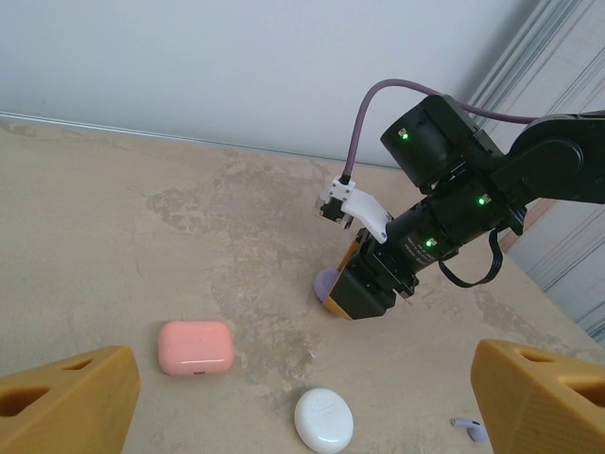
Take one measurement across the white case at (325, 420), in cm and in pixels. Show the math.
Actual size ≈ 4.9 cm
Edges: (294, 420), (353, 420)
Apparent size = 353 - 294 = 59 px
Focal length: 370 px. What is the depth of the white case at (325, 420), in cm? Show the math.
Distance from the camera = focal length × actual size / apparent size = 370 × 4.9 / 59 = 30.7 cm
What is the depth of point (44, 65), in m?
0.500
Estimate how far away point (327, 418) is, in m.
0.291
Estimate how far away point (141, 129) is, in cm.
61.8
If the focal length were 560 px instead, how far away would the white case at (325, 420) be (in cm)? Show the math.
Distance from the camera = focal length × actual size / apparent size = 560 × 4.9 / 59 = 46.5 cm
